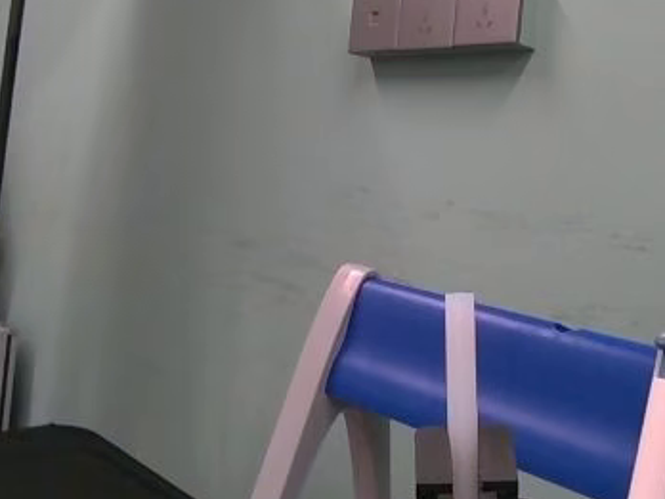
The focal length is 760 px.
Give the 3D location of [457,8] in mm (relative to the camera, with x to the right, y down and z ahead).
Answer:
(142, -274, 826)

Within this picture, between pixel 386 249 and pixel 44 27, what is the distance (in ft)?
3.979

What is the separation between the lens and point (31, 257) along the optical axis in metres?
1.784

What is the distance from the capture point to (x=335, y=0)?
40.48 inches

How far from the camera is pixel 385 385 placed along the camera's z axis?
0.405 m

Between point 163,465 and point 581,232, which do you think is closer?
point 581,232

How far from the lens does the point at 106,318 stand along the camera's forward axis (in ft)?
4.939

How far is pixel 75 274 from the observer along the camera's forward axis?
161.2 cm

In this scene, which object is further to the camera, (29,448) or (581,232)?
(29,448)

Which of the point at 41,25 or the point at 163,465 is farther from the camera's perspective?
the point at 41,25

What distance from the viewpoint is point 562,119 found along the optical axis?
0.761m

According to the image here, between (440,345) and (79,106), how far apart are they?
4.646 feet

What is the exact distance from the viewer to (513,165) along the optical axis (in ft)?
2.649

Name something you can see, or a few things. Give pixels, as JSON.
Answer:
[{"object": "stirring rod", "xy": [459, 398]}]

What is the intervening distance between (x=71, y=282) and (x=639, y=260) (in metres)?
1.243

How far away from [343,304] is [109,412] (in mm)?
1166

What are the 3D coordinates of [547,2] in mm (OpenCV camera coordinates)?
(232, -266, 773)

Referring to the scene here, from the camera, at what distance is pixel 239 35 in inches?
47.12
